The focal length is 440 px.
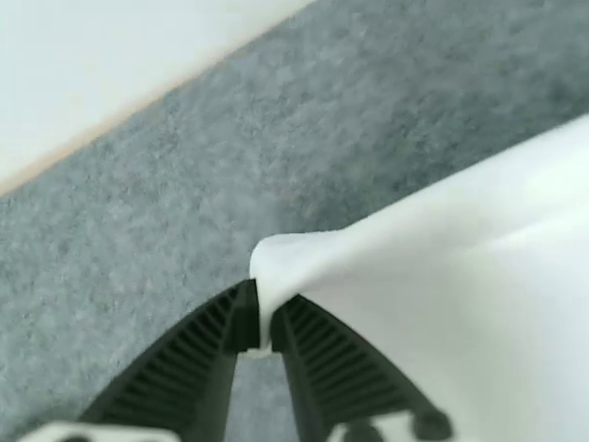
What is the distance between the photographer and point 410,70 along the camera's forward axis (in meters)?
0.21

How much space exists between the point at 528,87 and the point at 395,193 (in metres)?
0.07

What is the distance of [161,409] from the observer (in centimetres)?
8.3

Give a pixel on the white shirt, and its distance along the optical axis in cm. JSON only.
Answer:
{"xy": [447, 277], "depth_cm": 15.6}

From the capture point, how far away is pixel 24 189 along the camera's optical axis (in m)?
0.26

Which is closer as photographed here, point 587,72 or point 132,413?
point 132,413

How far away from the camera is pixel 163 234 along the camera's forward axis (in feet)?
0.73

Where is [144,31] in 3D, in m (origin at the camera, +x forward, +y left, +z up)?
(0.224, 0.076, 0.096)

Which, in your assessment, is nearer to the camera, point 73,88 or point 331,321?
point 331,321

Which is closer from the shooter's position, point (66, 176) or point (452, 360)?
point (452, 360)

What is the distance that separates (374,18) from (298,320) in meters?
0.17

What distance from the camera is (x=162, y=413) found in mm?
82

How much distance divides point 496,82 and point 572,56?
0.109ft

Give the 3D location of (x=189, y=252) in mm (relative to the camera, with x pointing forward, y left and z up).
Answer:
(218, 52, -15)

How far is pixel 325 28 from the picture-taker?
0.763 ft

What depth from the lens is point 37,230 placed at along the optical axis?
24.4cm

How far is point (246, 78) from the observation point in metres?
0.24

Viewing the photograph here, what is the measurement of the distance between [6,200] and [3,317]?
0.223 ft
